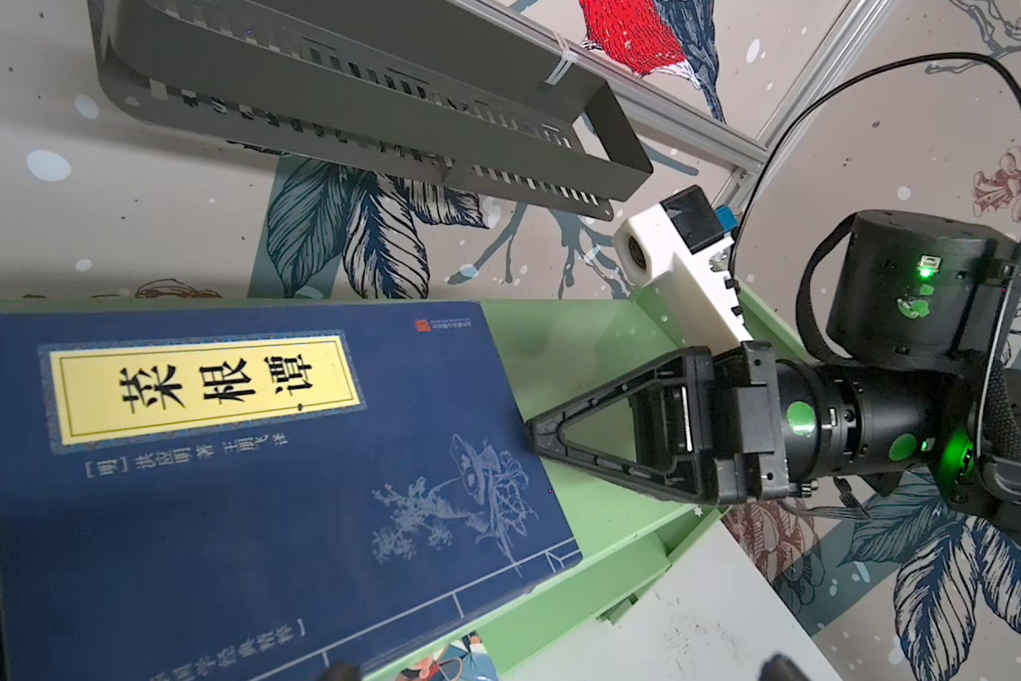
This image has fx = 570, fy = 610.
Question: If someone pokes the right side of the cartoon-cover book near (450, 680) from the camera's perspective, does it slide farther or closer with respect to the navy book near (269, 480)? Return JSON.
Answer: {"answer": "closer"}

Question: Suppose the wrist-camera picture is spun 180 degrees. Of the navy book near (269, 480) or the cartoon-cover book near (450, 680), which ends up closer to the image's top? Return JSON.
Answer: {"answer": "the cartoon-cover book"}

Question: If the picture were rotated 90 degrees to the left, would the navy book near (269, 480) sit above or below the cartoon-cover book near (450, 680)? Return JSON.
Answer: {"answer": "below"}

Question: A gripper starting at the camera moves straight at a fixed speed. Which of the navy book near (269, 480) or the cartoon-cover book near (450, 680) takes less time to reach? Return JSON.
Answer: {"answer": "the navy book"}

